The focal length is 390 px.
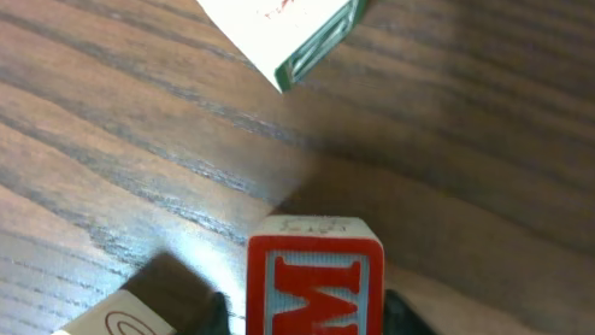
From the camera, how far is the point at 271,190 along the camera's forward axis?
0.115 meters

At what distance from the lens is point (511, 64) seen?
112 millimetres

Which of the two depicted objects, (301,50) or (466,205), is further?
(466,205)

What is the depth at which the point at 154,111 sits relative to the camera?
11.6 centimetres

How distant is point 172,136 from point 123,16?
0.038 m

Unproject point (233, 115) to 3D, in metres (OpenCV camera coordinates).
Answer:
(-0.019, -0.015, 0.115)

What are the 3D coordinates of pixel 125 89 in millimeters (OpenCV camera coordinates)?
(-51, -23, 116)

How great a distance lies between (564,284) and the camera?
0.368ft

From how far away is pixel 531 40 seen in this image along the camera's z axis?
112 millimetres

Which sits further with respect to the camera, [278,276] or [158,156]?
[158,156]

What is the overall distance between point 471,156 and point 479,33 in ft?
0.115

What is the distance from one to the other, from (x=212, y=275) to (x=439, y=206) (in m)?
0.070

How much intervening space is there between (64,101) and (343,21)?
3.35 inches

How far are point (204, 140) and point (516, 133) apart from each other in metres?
0.090

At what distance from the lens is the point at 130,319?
10.6 cm

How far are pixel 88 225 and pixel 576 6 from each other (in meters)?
0.156

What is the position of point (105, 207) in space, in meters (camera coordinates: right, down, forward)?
(-0.058, 0.012, 0.117)

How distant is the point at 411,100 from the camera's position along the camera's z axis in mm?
113

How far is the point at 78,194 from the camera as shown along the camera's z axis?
0.117m

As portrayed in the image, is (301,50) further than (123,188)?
No

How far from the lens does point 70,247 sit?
11.8cm
